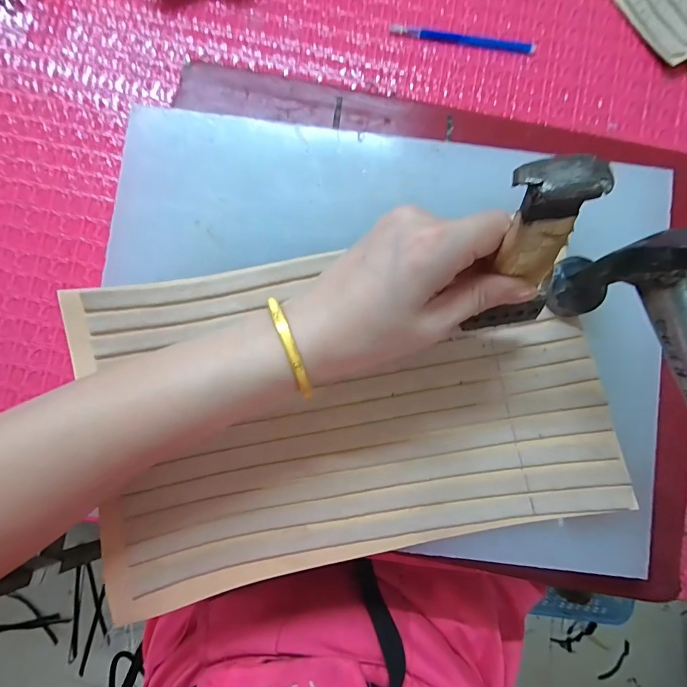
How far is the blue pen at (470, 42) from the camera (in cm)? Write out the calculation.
Edges: (389, 29), (535, 50)
Actual size across the view ≈ 11.4 cm
Apparent size = √((535 − 389)² + (50 − 29)²) = 148 px
Focal length ≈ 380 px
Depth = focal length × actual size ÷ apparent size = 380 × 11.4 ÷ 148 = 29.3 cm
